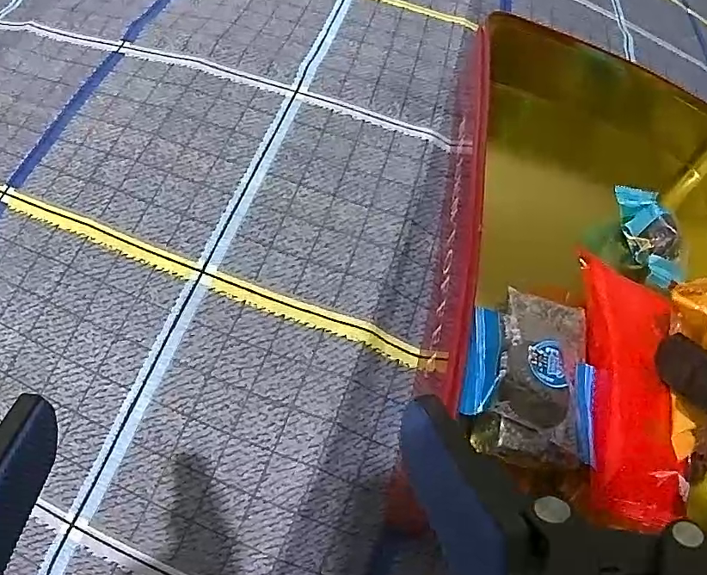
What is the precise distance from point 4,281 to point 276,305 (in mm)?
115

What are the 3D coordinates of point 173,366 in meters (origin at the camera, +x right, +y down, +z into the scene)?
(-0.066, 0.030, 0.187)

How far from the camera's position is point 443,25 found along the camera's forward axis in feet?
0.990

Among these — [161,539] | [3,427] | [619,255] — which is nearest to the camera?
[3,427]

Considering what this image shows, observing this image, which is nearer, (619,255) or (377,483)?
(377,483)

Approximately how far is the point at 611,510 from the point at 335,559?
0.319ft

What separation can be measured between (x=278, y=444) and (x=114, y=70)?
0.208 meters

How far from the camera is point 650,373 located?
0.174 m

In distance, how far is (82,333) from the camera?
0.184 m

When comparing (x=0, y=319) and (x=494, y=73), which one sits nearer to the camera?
(x=0, y=319)

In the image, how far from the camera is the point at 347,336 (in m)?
0.202

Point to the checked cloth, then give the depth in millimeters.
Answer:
(144, 193), 215 millimeters

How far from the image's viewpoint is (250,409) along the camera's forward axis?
0.609 feet

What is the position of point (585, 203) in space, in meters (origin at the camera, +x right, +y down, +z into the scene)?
(0.123, -0.041, 0.257)

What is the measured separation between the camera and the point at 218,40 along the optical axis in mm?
264

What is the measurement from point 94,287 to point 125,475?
0.251 feet

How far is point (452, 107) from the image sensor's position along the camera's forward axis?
0.882 feet

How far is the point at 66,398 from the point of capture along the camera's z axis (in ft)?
0.567
